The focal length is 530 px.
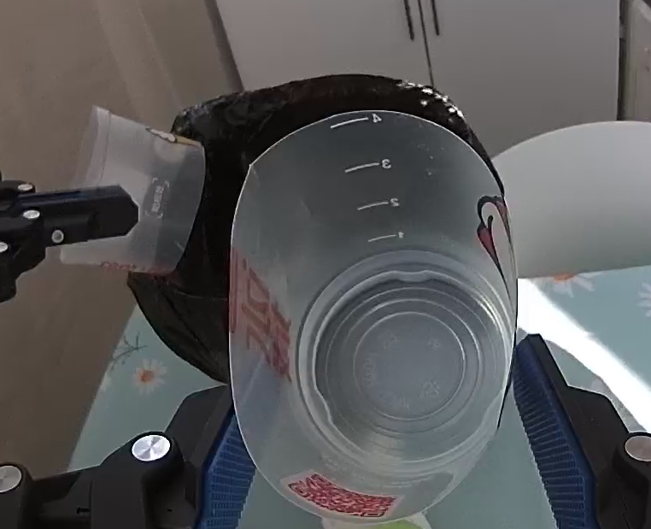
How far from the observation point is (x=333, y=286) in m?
0.10

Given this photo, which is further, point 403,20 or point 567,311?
point 403,20

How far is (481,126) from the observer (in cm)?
132.3

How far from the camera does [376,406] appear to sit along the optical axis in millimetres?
96

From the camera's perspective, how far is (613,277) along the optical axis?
1.372 feet

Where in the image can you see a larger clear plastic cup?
(375,297)

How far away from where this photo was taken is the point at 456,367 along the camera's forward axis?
9.6 cm

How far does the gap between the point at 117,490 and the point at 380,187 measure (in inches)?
2.87

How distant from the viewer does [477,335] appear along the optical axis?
0.315 ft

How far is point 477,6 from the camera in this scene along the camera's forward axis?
1094 mm

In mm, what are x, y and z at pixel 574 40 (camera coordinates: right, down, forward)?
(605, -546, 1102)

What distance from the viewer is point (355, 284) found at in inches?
3.71

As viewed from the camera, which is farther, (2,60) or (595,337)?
(2,60)

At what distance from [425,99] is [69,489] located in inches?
13.50

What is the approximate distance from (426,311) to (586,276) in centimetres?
39.6

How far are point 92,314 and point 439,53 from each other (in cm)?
98.1

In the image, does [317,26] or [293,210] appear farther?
[317,26]

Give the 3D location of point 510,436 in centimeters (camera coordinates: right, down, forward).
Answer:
(13.0, 12.7, 35.0)

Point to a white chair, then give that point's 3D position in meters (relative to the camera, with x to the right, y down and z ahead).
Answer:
(640, 195), at (0.311, -0.064, 0.452)
